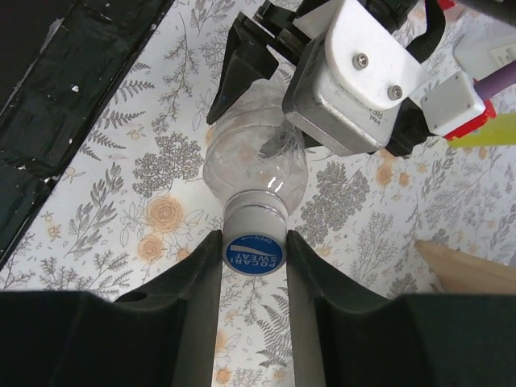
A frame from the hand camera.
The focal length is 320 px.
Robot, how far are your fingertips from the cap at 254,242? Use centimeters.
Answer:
1.6 centimeters
